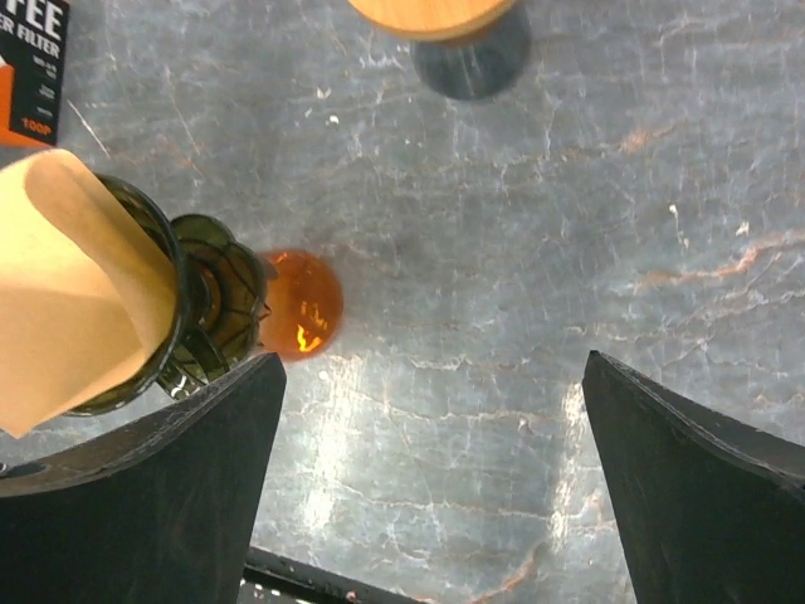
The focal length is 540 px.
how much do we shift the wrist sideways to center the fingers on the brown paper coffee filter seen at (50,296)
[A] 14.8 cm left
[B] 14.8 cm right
[A]
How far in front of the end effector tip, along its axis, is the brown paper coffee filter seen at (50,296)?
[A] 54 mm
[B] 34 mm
[A]
